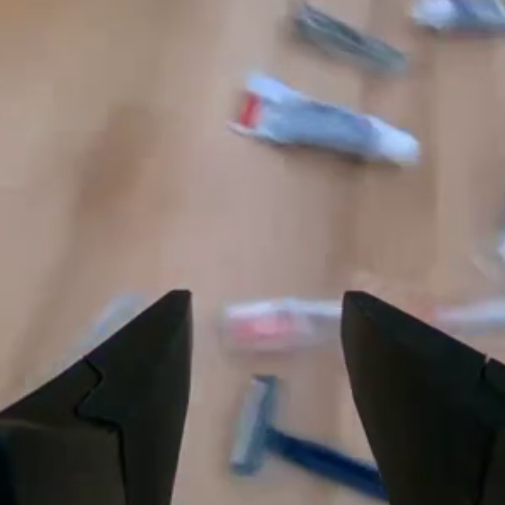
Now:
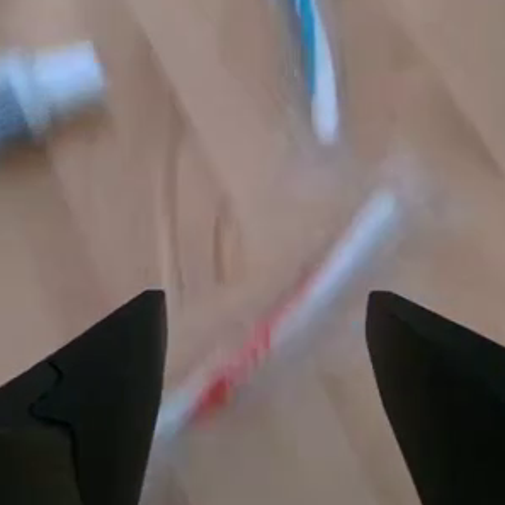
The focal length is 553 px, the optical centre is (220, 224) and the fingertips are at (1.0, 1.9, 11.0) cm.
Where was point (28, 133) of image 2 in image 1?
[363, 156]
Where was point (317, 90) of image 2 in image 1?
out of view
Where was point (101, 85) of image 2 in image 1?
[413, 160]
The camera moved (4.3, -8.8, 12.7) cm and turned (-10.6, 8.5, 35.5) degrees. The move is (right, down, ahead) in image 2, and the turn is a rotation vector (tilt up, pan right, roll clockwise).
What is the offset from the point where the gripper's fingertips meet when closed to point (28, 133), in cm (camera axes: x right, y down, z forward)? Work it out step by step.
Same point in image 1: (363, 156)
Lens distortion: small
Corrected for the turn = (363, 156) rotated by (10.6, -8.5, -35.5) degrees = (189, 8)
Disparity in x = 189 - 28 = 161 px
Pixels from centre = 189 - 220 = -31 px
Depth = (focal length * move right - pixels from centre * move ahead) / disparity = (553 * 4.3 - (-31) * 12.7) / 161 = (2377.9 - (-393.7)) / 161 = 2771.6 / 161 = 17.2 cm
Right of the camera = (x - centre x) * depth / focal length = (28 - 220) * 17.2 / 553 = -6.0 cm
Down from the camera = (y - centre y) * depth / focal length = (133 - 224) * 17.2 / 553 = -2.8 cm
From the fingertips = (right, down, depth) - fingertips = (-6.0, -2.8, 17.2) - (1.0, 1.9, 11.0) = (-7.0, -4.7, 6.2) cm
If I closed now, would that point be between the fingertips? no
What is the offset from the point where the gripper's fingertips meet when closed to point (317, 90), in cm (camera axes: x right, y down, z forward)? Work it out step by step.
Same point in image 1: out of view, so can't triangulate
Depth ≈ 19.0 cm
Right of the camera = (x - centre x) * depth / focal length = (317 - 220) * 19.0 / 553 = 3.3 cm
Down from the camera = (y - centre y) * depth / focal length = (90 - 224) * 19.0 / 553 = -4.6 cm
From the fingertips = (right, down, depth) - fingertips = (3.3, -4.6, 19.0) - (1.0, 1.9, 11.0) = (2.3, -6.5, 8.0) cm
If I closed now, would that point be between the fingertips? no
